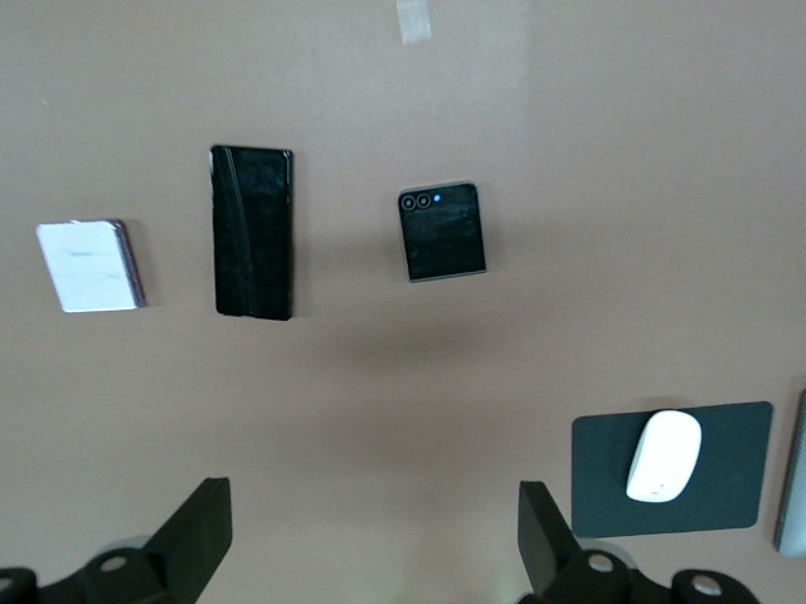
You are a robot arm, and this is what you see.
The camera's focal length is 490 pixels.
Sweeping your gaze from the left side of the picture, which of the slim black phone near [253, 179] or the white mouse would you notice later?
The white mouse.

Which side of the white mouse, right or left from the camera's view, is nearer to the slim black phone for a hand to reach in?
Left.

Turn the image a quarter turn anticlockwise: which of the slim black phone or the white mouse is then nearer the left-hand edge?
The slim black phone.

